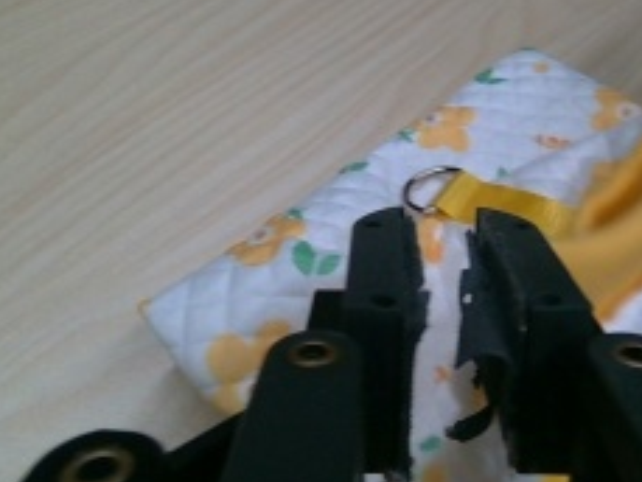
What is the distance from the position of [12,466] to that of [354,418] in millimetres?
152

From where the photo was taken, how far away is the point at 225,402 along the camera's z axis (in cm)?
16.2

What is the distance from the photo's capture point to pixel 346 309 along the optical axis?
7.7 cm

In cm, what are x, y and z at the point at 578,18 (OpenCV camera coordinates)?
(13.8, -11.9, 30.8)

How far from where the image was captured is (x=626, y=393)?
6.2 cm

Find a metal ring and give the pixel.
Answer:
[433, 189]

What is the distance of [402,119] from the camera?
0.259m

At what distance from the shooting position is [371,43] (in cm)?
28.5

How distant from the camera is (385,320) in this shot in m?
0.075

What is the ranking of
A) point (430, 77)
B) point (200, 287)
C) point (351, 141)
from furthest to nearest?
point (430, 77) > point (351, 141) > point (200, 287)

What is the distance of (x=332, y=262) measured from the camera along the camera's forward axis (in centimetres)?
17.0

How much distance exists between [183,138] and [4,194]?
0.065m

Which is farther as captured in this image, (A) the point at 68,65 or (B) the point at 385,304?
(A) the point at 68,65

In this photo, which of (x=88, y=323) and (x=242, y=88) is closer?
(x=88, y=323)

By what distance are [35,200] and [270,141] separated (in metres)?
0.087

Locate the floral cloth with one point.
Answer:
(525, 133)

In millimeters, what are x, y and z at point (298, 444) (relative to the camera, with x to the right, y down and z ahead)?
(-2, 19, 59)

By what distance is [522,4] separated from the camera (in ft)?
1.023

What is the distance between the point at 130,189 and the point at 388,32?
5.64 inches
